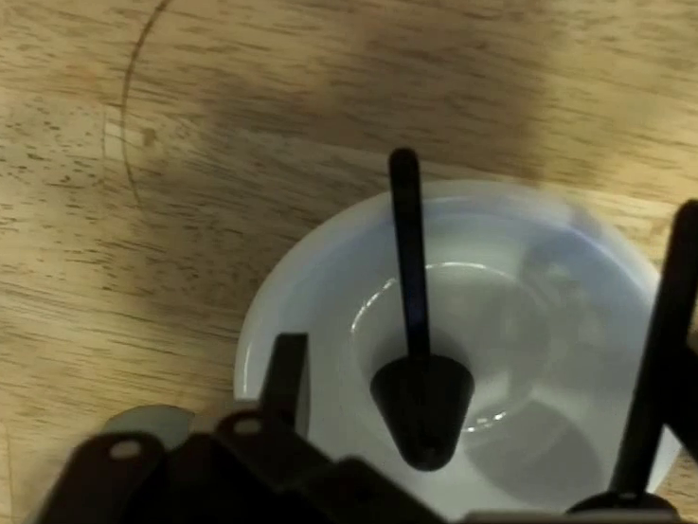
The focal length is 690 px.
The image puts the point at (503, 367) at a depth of 9in.
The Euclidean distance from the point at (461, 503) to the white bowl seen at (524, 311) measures 3in.
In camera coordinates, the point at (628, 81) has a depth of 8in.
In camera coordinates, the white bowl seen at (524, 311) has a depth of 9in.
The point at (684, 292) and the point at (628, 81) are 3in apart.
